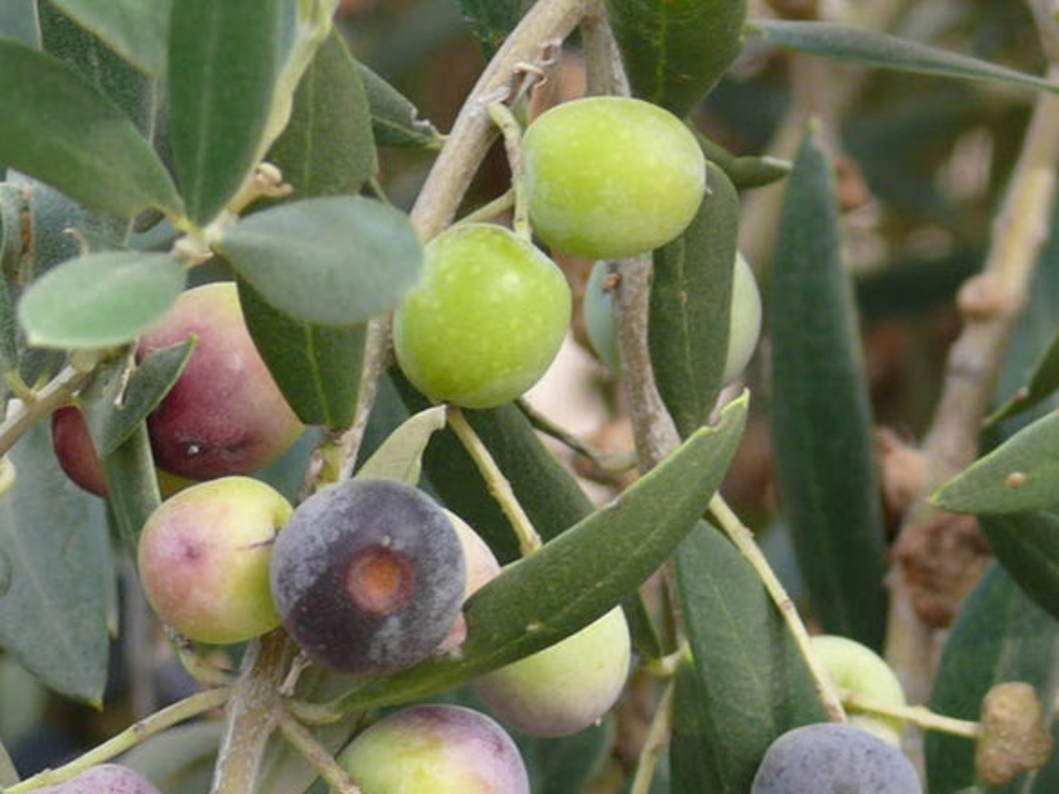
Prompt: So how far away from us is the olive twig @ (780, 604) in this picture?
Response: 36.1 centimeters

